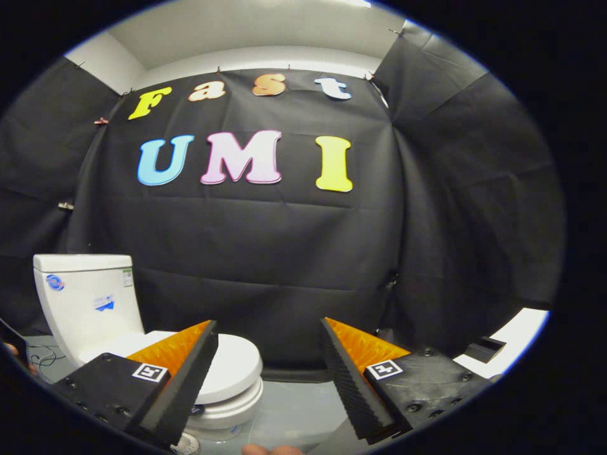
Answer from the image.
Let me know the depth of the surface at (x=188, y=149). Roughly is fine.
About 863 mm.

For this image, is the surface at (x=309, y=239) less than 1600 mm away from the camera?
yes

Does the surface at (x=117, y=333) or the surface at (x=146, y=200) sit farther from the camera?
The more distant is the surface at (x=146, y=200).

